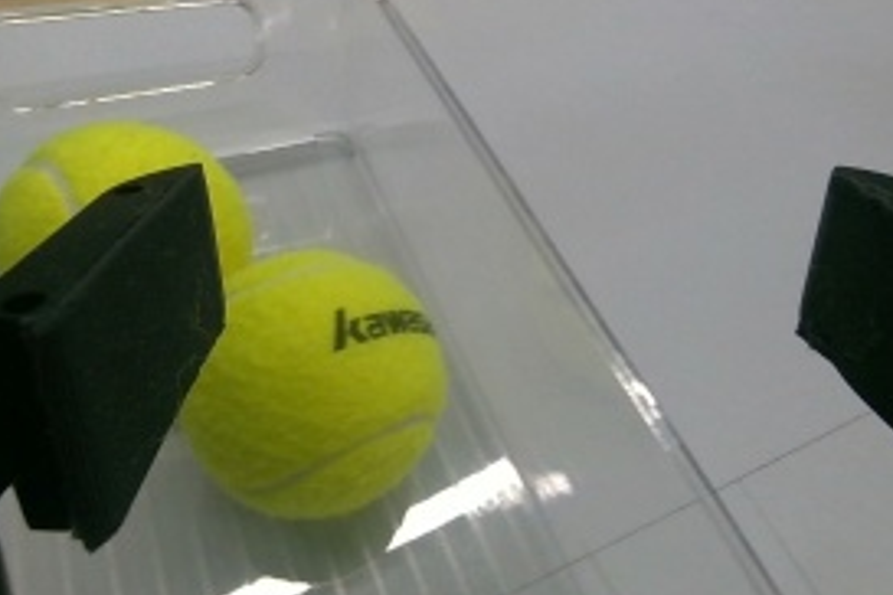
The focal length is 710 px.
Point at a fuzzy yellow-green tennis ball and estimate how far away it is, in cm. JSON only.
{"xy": [315, 400], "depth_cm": 15.6}
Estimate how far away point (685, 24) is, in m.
0.392
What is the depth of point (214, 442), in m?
0.162
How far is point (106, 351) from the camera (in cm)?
7.2
